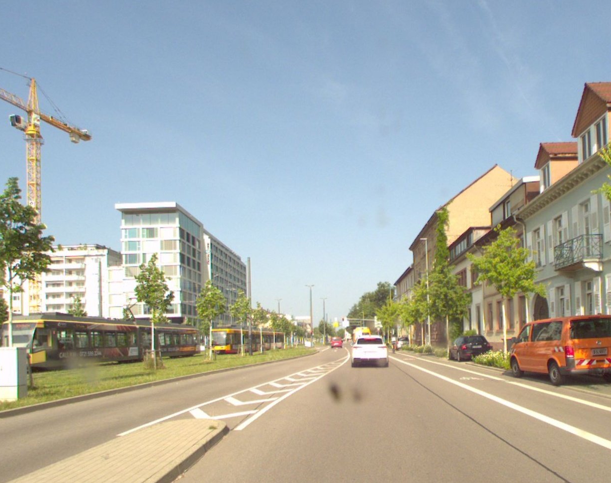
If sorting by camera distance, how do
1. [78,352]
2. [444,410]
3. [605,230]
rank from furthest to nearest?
[78,352], [605,230], [444,410]

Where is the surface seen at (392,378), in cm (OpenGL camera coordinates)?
(345, -529, -1819)

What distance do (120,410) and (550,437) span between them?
885 centimetres

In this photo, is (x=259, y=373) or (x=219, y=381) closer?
(x=219, y=381)

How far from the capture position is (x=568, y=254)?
74.5 ft

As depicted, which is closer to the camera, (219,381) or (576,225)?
(219,381)

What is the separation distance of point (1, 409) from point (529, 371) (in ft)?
47.4

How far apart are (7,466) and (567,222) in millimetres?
23966

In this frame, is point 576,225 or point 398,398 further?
point 576,225

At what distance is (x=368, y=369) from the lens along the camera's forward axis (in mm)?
24064

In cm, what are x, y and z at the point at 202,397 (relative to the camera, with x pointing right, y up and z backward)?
(-278, -416, -1277)

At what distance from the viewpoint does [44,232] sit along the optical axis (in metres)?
14.6

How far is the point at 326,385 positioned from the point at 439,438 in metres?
9.21

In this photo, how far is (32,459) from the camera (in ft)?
20.6

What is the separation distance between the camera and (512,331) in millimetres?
30547

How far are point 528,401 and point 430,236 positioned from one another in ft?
163

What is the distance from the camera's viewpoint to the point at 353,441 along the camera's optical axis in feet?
22.0

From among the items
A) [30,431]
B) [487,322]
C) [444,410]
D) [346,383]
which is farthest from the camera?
[487,322]

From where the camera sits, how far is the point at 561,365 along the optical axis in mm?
12409

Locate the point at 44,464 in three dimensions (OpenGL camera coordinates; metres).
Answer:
(-3.23, -2.74, -5.91)

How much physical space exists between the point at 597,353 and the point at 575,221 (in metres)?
11.6

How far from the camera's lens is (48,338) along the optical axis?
29177mm

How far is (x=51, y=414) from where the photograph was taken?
405 inches
